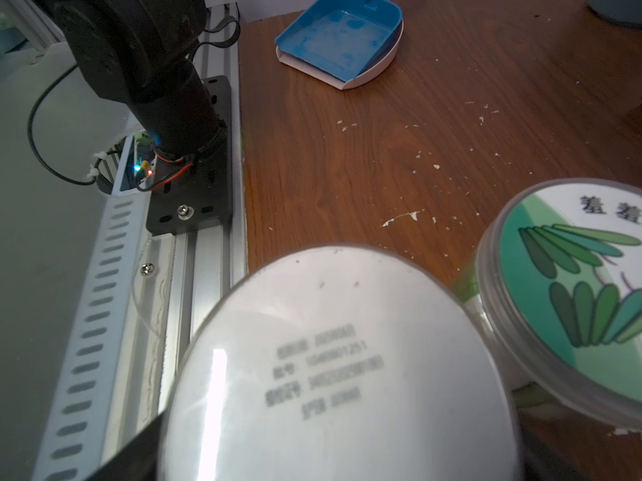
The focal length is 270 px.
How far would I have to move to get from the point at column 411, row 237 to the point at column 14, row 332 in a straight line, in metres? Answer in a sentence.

The straight-line distance between the point at column 411, row 237 and the point at column 14, row 332 is 0.31 metres.

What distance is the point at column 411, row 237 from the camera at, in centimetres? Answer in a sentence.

From the lens, the point at column 411, row 237 is about 21 centimetres away.

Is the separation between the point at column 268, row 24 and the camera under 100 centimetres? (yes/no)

Yes.

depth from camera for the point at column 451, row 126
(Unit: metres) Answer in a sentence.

Looking through the camera, the point at column 451, row 126 is about 0.27 metres away.

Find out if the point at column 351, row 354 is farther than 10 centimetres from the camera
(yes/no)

No.

